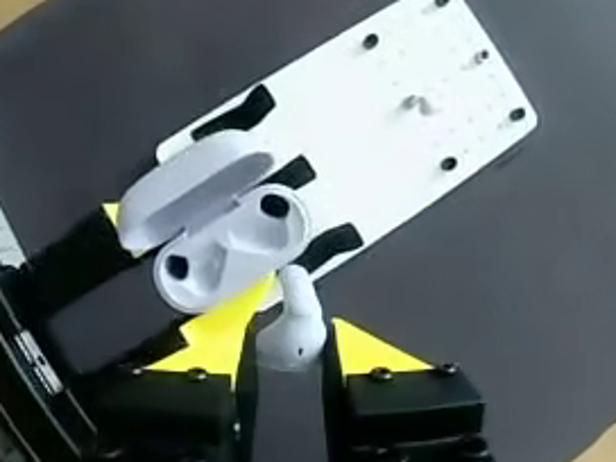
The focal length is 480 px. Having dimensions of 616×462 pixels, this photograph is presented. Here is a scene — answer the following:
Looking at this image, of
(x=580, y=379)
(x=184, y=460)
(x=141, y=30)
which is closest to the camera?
(x=184, y=460)

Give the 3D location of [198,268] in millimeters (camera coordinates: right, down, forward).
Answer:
(-32, 11, 137)

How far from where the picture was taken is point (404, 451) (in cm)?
7.8

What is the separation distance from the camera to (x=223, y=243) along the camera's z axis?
0.136 meters

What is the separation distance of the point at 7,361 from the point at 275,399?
28.7cm

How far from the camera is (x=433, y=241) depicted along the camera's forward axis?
0.395m

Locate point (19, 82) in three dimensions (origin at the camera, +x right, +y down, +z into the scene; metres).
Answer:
(-0.266, -0.126, 0.366)

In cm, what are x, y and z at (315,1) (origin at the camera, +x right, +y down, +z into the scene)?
(0.7, -19.4, 37.4)

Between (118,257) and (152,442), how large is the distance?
8.4cm

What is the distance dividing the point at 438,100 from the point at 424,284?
6.09 inches

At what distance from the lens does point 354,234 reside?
1.139 feet

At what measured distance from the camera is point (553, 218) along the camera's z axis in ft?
1.314

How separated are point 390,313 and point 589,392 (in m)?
0.248

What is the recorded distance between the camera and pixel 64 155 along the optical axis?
37.4 centimetres

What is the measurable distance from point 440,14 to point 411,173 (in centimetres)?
14.3

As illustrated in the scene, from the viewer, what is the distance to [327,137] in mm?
378

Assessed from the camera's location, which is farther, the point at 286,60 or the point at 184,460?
the point at 286,60

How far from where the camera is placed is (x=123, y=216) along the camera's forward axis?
0.123 meters

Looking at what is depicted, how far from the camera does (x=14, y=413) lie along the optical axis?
141mm

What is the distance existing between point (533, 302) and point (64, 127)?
1.467ft

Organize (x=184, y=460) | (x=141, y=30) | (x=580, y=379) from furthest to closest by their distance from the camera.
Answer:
(x=580, y=379), (x=141, y=30), (x=184, y=460)

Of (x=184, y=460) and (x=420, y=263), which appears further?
(x=420, y=263)
